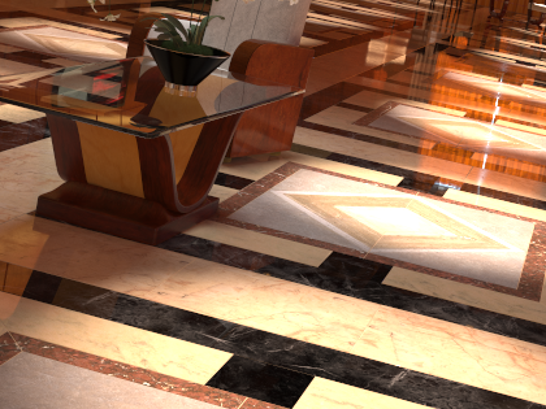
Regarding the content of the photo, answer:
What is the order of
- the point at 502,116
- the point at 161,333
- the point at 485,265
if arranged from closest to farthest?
the point at 161,333 → the point at 485,265 → the point at 502,116

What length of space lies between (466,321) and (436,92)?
5.63 meters

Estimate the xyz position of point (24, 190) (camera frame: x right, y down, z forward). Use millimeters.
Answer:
(-943, -61, 4507)

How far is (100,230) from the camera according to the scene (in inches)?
164

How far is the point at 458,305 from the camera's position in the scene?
4047 mm

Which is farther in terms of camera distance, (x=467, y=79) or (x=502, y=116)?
(x=467, y=79)

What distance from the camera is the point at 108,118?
363 cm

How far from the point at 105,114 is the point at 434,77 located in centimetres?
702

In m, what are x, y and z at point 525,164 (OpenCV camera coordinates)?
(1.53, -0.24, 6.92)

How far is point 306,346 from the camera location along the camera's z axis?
3.45 meters

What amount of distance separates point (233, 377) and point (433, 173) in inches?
127

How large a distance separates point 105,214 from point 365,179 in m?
1.89

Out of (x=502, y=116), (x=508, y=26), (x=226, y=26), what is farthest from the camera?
(x=508, y=26)

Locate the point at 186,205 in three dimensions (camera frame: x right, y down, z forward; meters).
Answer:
(-0.32, 0.00, 4.32)

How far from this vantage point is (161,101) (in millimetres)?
4071

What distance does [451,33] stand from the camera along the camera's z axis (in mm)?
15680

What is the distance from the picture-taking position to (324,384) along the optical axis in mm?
3195

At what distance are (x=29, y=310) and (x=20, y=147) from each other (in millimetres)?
1918

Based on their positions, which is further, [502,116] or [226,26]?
[502,116]

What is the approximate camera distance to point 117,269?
3.81 meters

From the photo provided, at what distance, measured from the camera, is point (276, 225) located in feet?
15.2

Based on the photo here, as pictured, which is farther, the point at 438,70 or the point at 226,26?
the point at 438,70

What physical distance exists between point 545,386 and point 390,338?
0.49m
